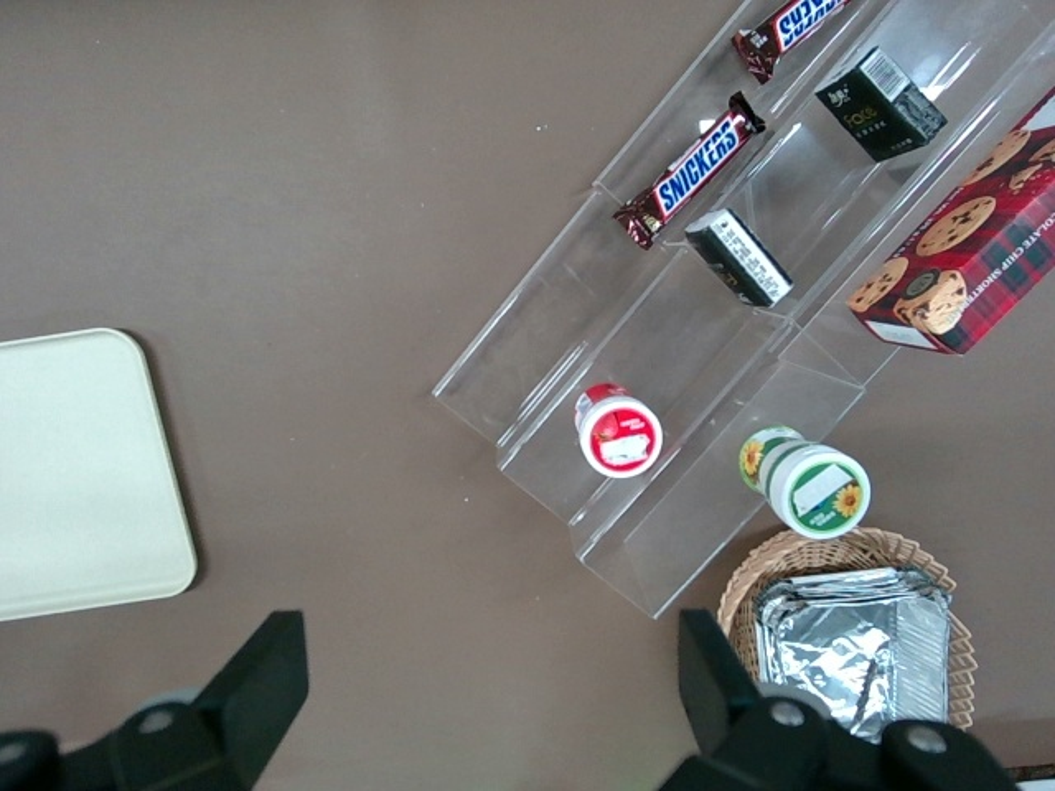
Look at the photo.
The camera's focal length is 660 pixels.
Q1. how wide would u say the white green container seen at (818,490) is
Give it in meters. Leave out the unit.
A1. 0.049

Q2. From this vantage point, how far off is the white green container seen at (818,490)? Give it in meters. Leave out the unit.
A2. 0.377

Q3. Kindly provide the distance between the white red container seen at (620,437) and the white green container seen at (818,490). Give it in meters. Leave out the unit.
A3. 0.117

